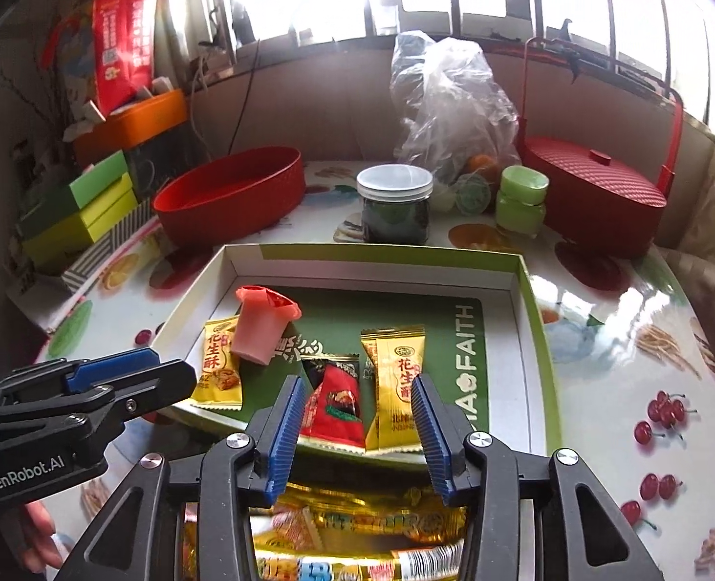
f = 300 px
more remote of the surface at column 136, row 420 and the surface at column 347, row 64	the surface at column 347, row 64
the surface at column 269, row 258 vs the red-and-black sachet located at column 332, row 402 nearer camera	the red-and-black sachet located at column 332, row 402
the surface at column 158, row 189 camera distance	19.5 inches
